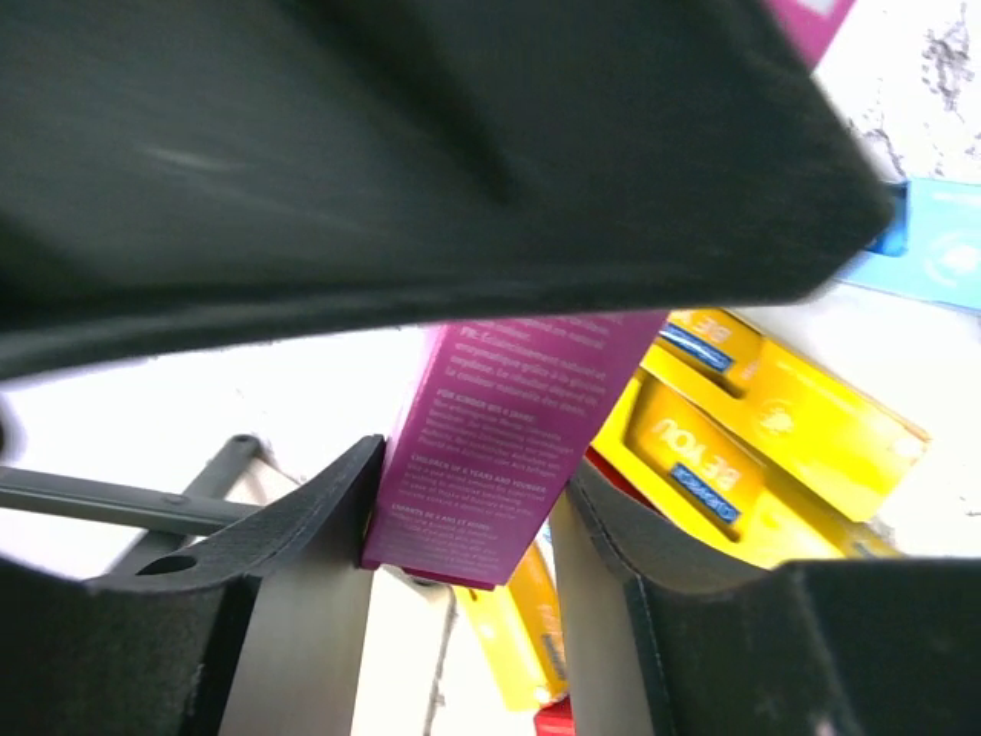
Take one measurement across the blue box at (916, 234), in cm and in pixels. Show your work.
Real size ~ 3.7 cm
Edge pixels: (907, 297), (924, 180)
Apparent size = sqrt((924 - 907)**2 + (297 - 180)**2) = 118 px
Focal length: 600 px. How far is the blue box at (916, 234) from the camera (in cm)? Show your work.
Distance from the camera = focal length * real size / apparent size = 600 * 3.7 / 118 = 18.8 cm
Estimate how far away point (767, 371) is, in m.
0.22
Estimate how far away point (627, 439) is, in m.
0.26
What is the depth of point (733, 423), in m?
0.22
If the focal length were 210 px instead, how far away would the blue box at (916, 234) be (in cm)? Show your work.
Distance from the camera = focal length * real size / apparent size = 210 * 3.7 / 118 = 6.6 cm
